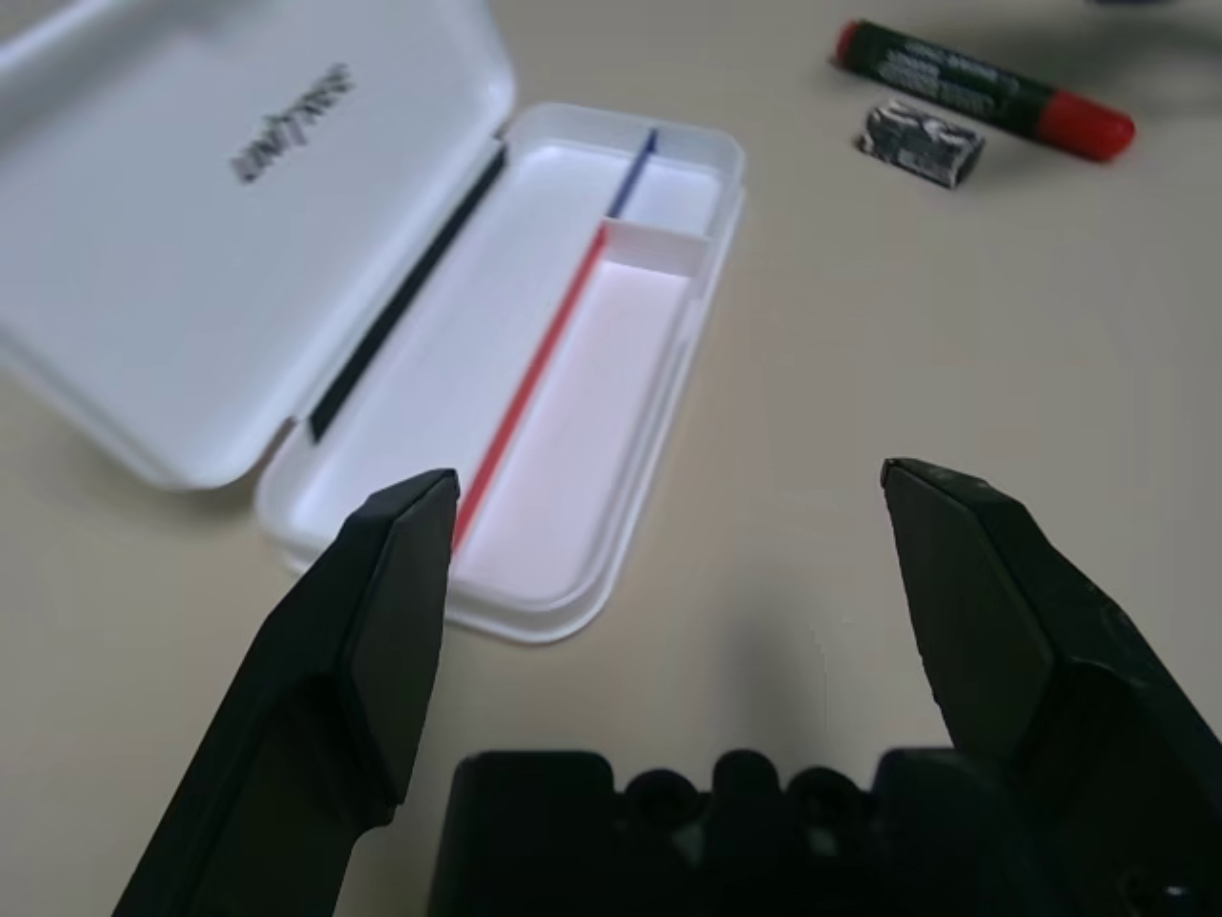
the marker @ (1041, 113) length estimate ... 127 mm
